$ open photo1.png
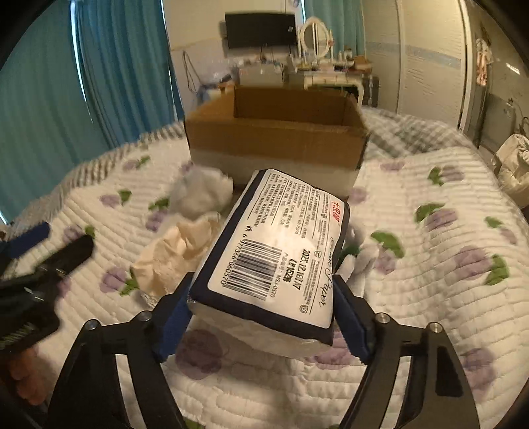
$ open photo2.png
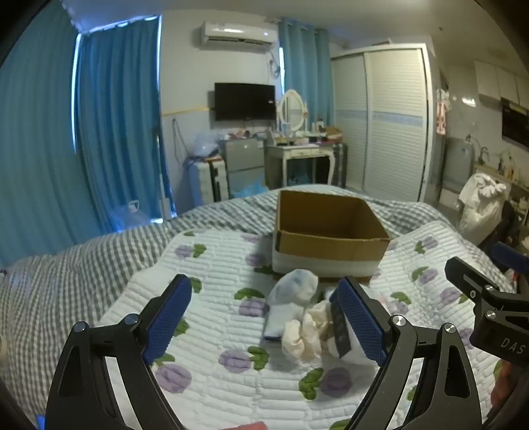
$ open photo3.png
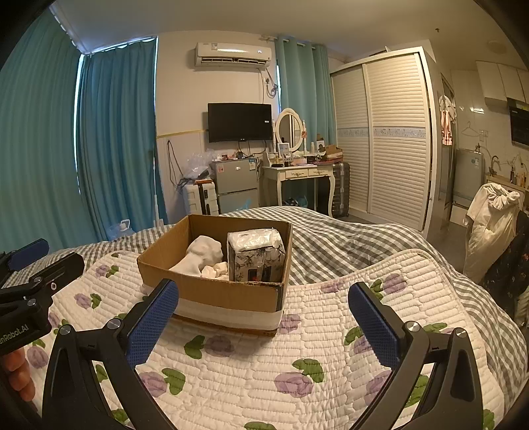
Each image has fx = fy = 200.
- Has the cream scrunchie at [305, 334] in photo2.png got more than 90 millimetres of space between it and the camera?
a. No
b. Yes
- b
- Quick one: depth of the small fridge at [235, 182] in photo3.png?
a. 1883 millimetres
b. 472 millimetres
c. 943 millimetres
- a
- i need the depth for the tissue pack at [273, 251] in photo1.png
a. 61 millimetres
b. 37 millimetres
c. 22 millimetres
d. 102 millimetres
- d
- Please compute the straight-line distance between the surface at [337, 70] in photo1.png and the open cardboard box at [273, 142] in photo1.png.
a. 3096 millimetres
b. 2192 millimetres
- b
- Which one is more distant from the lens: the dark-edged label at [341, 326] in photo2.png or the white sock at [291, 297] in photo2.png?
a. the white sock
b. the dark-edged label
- a
